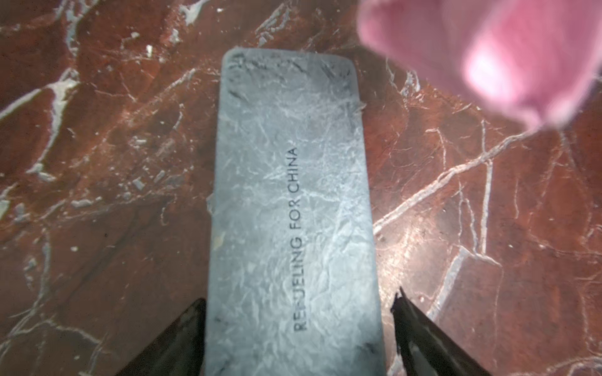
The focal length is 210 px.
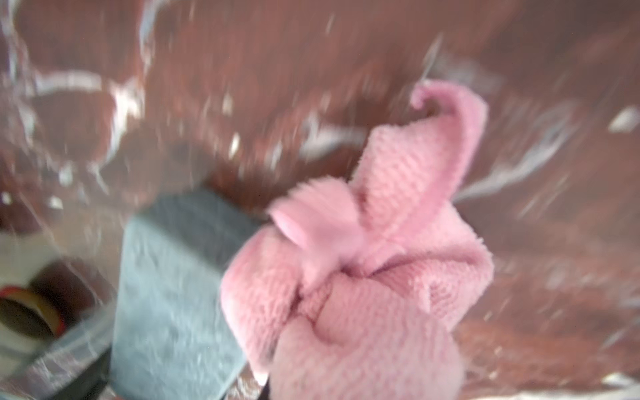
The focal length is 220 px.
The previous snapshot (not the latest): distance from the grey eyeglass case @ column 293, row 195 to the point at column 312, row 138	26 mm.
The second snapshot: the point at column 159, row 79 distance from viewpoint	94 mm.
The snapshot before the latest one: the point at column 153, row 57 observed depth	135 mm.
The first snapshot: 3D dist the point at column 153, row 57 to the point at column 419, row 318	193 mm.
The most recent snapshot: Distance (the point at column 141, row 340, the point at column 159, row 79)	117 mm.
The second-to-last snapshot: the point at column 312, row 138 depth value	94 mm.
